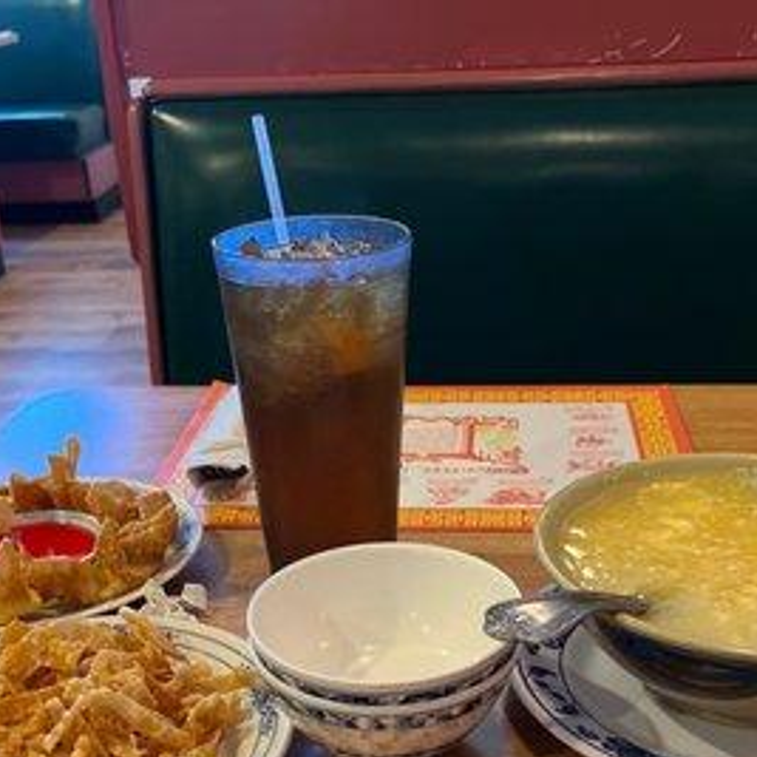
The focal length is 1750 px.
Compute the depth of the second plate of fried wonton at (24, 551) in camera coordinates. Use meters.
Answer:
around 0.951 meters
Tell me the distance from the viewpoint to the plate of fried wonton at (60, 752). Use meters.
Answer:
around 0.765 meters
Compute the depth of the paper placemat at (466, 452) in camera coordinates. Use meters.
Answer:
around 1.116 meters
camera to point (735, 432) distance pls
Use meters.
Answer:
around 1.107 meters
What is the distance between the camera and point (52, 579), in meters?
Answer:
around 0.914 meters
